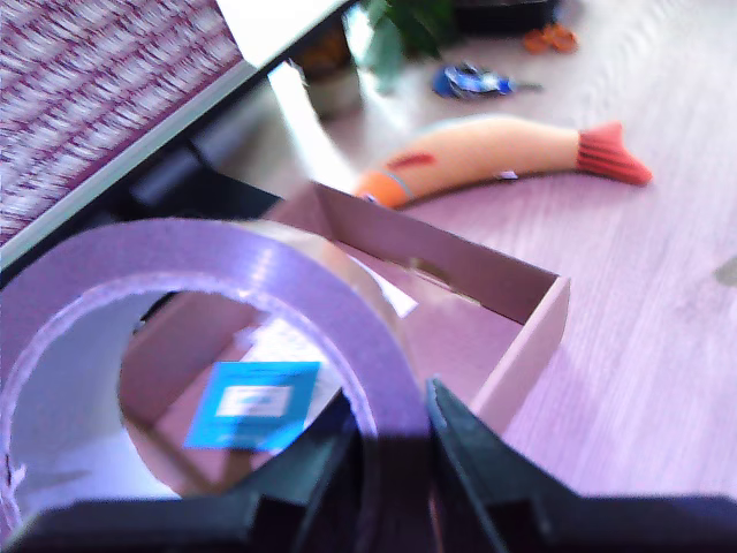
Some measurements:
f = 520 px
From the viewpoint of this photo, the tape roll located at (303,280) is 10.4 cm away.
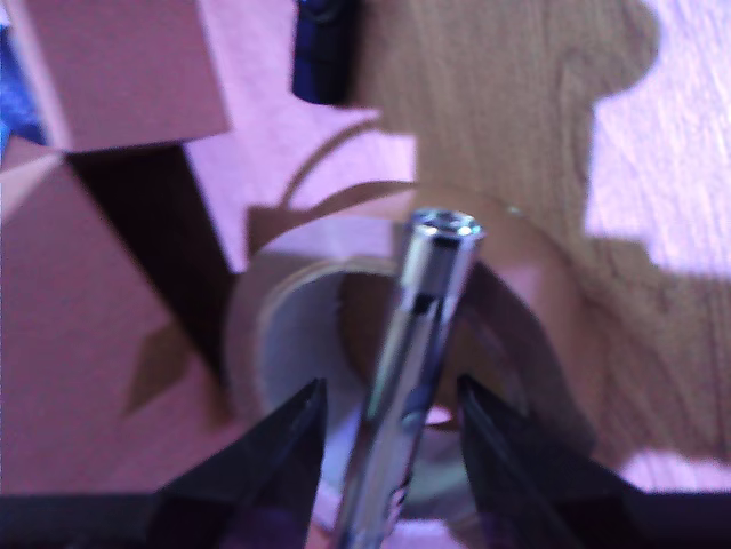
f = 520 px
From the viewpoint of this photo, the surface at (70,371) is 13.8 cm away.
